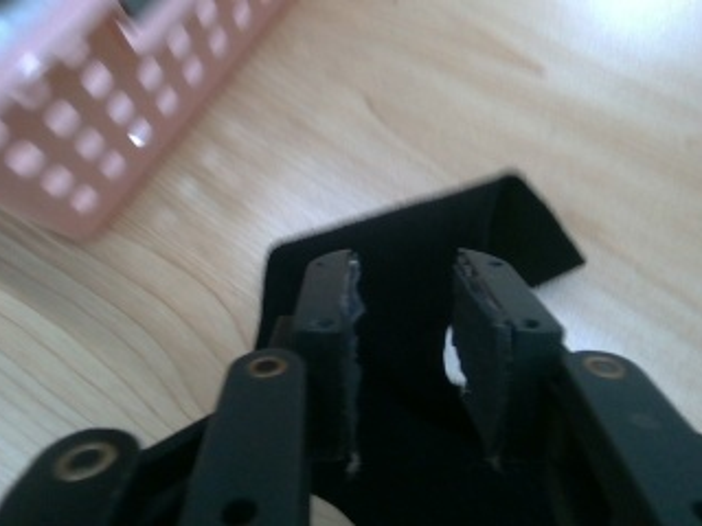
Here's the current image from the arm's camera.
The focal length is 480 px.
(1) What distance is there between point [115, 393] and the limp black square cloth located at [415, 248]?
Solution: 4.7 inches
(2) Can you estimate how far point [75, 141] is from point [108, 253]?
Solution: 2.0 inches
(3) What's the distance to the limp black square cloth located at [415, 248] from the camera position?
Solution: 7.0 inches
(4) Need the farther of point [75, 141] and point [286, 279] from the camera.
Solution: Point [286, 279]
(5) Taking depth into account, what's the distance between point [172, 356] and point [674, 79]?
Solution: 9.0 inches
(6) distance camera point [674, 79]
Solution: 7.7 inches
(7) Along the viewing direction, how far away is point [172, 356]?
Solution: 6.8 inches
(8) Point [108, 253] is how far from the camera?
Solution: 7.2 inches
